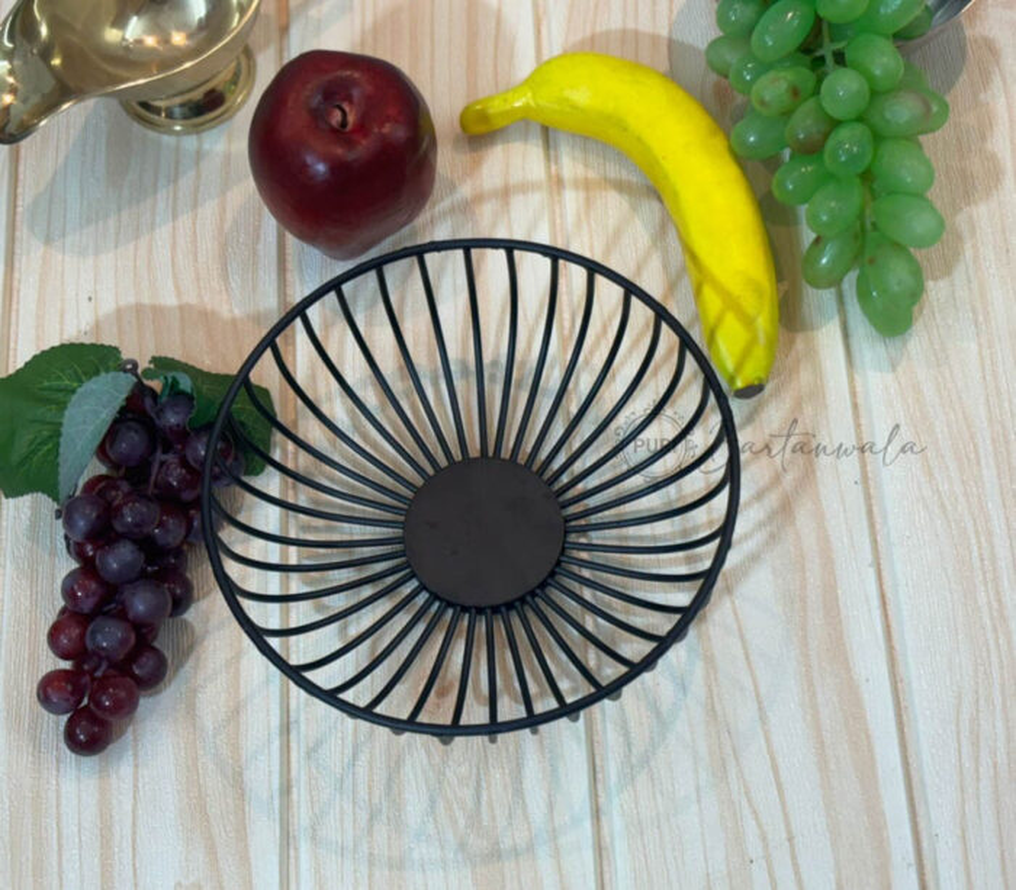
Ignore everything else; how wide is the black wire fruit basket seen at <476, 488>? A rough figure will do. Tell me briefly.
The black wire fruit basket seen at <476, 488>: about 9 inches.
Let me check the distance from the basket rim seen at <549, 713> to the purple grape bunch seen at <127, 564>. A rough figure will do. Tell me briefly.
Somewhere around 7 inches.
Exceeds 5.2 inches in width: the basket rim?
Yes.
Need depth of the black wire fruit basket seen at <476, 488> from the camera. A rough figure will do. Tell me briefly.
28 inches from the camera.
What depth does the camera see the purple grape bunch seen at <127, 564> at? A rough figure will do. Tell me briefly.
27 inches, roughly.
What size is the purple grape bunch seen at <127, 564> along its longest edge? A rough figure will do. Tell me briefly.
Roughly 6 inches at its longest.
